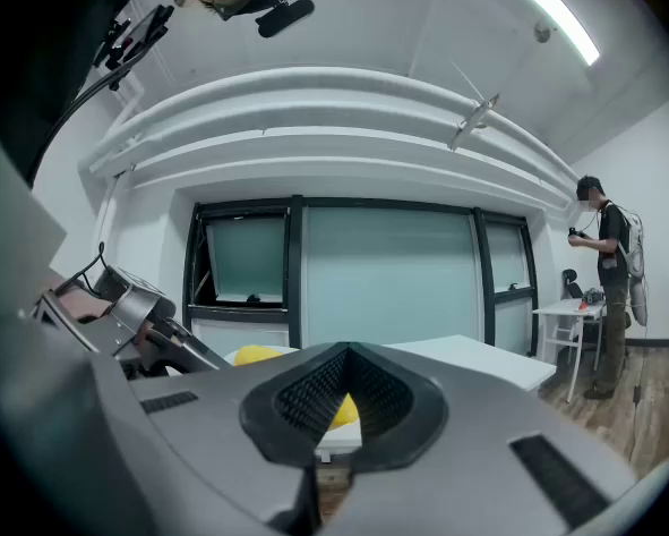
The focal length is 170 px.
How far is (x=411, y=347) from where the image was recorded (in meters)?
0.733

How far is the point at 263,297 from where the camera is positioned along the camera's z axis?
1.241m

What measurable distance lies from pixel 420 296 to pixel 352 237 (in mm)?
683

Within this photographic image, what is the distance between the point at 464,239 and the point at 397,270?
75.6 centimetres

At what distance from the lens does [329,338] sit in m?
1.129

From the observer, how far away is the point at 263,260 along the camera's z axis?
4.037 ft

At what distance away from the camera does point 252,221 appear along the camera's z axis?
3.982ft

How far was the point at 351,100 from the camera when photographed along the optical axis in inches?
24.79

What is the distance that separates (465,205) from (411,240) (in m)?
0.656

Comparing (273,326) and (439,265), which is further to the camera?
(439,265)

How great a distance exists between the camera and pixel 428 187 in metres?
1.011

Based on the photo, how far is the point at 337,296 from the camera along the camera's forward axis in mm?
1166

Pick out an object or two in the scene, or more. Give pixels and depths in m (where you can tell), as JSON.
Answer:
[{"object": "table", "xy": [466, 351], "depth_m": 0.583}, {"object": "corn", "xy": [259, 356]}]

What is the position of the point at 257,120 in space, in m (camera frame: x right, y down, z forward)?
(-0.399, -0.730, 0.655)

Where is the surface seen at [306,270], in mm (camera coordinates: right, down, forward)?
(-194, 16, 1168)

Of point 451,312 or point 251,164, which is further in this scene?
point 451,312

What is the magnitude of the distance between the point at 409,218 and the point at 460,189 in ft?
1.470

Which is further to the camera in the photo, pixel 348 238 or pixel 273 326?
pixel 348 238
